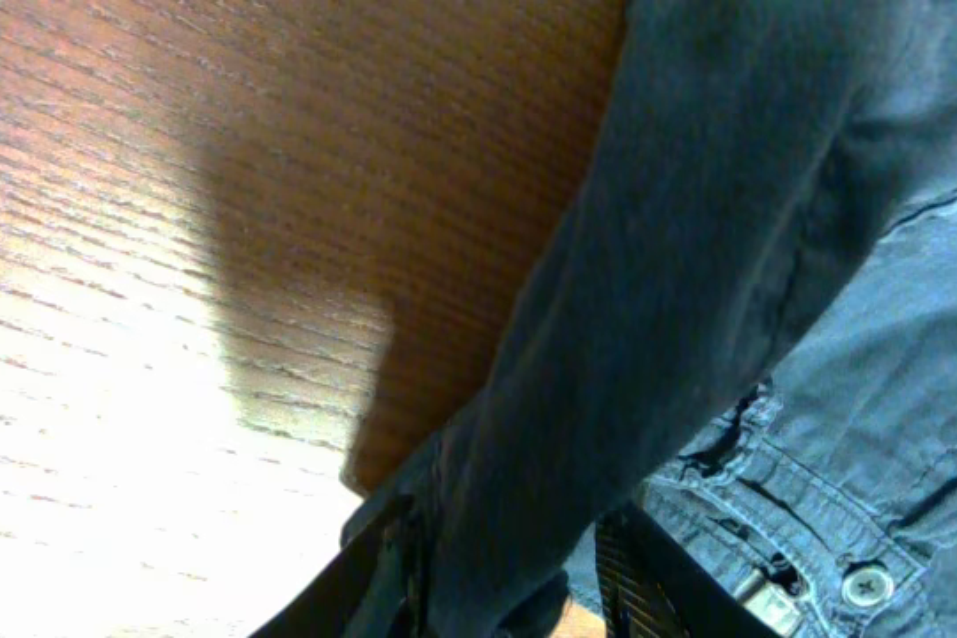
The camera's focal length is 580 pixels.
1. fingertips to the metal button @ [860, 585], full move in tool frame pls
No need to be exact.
Shift 10 centimetres right, 7 centimetres down and 4 centimetres forward.
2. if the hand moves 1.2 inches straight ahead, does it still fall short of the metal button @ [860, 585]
Yep.
